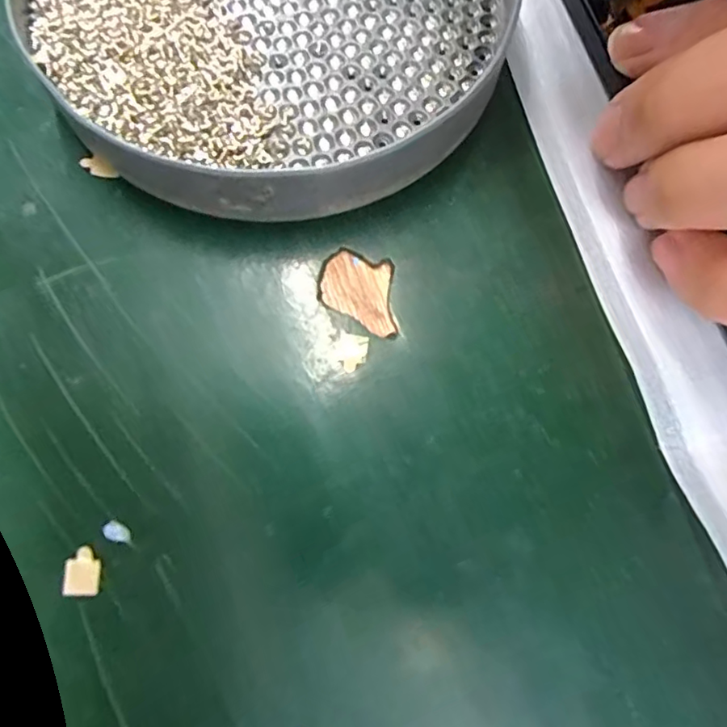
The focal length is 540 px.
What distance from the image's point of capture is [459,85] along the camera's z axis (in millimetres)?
127

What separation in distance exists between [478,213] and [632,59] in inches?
1.96

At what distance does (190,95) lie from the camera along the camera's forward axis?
121mm

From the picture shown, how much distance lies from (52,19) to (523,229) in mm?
119

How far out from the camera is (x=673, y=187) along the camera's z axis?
0.330 feet

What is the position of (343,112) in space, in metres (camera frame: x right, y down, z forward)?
(-0.005, -0.058, 0.124)

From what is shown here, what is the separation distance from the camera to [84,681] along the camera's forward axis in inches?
3.88

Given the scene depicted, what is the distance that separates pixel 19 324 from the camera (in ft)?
0.380

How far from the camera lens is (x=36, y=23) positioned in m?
0.123

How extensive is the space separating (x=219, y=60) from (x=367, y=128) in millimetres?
38

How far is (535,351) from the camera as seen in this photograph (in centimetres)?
11.7

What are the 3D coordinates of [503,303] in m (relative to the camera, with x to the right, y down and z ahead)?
(0.031, -0.013, 0.120)

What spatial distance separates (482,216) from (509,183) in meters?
0.011

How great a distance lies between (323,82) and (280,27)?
0.063ft

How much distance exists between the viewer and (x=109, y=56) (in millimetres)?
121

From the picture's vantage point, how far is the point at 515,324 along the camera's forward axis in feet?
0.390

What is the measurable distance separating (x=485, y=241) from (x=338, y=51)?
0.189 ft

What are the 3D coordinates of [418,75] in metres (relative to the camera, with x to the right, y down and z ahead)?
(0.013, -0.068, 0.128)
